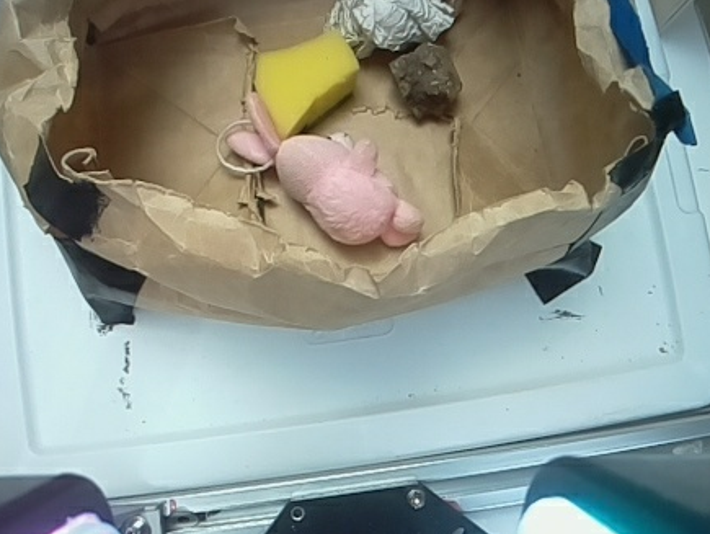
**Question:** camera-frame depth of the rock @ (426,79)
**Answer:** 11.1 inches

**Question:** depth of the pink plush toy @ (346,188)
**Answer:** 10.0 inches

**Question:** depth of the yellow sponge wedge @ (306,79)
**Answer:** 10.9 inches

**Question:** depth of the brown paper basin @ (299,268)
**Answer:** 6.3 inches

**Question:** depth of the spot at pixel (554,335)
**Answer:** 11.5 inches

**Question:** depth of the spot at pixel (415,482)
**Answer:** 10.8 inches

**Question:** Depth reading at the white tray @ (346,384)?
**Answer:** 11.1 inches

